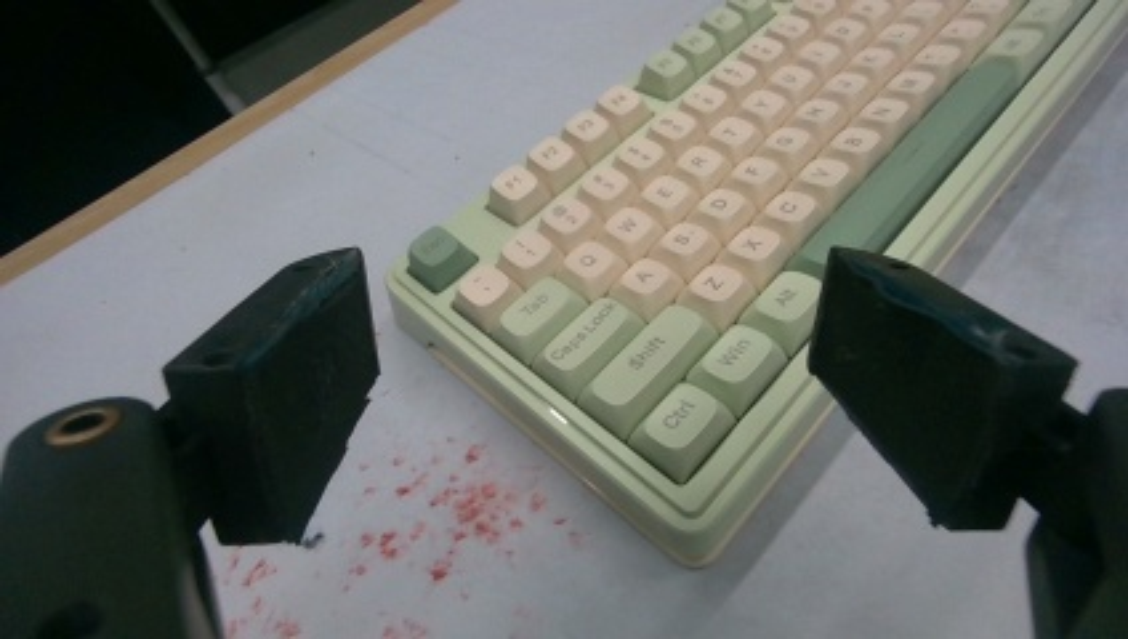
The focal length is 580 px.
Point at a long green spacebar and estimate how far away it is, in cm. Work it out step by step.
Location: (881, 203)
Edges: (890, 156), (931, 194)
Size in the image = sqrt((931 - 890)^2 + (194 - 156)^2) = 56 px
True size: about 1.7 cm
Distance = focal length * true size / size in the image = 580 * 1.7 / 56 = 17.6 cm
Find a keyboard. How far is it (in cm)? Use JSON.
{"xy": [828, 123], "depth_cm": 20.0}
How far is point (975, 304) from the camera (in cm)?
8.0
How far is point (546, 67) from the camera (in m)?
0.340
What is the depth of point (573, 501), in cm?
16.7
